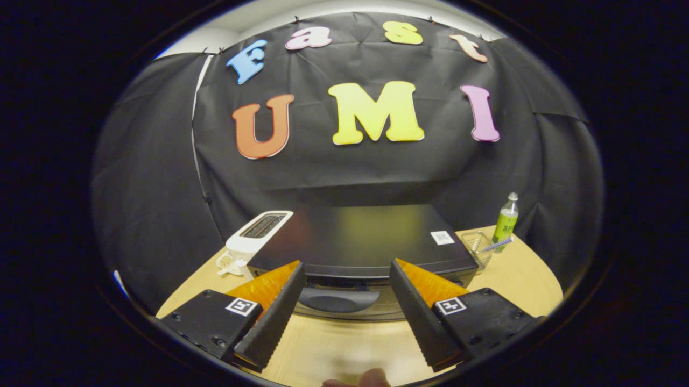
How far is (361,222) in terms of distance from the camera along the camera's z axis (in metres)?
0.321

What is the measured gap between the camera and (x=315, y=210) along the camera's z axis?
1.305 feet

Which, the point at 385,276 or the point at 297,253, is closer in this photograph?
the point at 385,276

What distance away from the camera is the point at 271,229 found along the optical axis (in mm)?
375

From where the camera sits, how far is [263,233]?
35.4 centimetres

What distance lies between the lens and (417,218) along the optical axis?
0.313 metres

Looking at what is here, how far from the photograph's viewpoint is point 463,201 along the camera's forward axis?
61.8 cm

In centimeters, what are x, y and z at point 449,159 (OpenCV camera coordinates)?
(38.8, -16.4, 58.0)

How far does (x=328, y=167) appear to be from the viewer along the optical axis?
0.639m

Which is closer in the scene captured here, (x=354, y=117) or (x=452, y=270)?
(x=452, y=270)

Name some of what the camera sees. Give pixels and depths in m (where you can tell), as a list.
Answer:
- clear container (475,245)
- white slot toaster (257,235): 0.340 m
- wooden table (517,279)
- black toaster oven (360,236): 0.272 m
- green bottle (506,217)

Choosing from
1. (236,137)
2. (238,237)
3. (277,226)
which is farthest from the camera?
(236,137)

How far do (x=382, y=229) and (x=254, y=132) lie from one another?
68.3 centimetres

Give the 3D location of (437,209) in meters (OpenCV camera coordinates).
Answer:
(0.360, 0.062, 0.640)

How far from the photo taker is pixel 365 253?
0.227 meters

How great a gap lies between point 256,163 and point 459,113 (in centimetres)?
88.6

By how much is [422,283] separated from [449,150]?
643mm

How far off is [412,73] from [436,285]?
822 mm
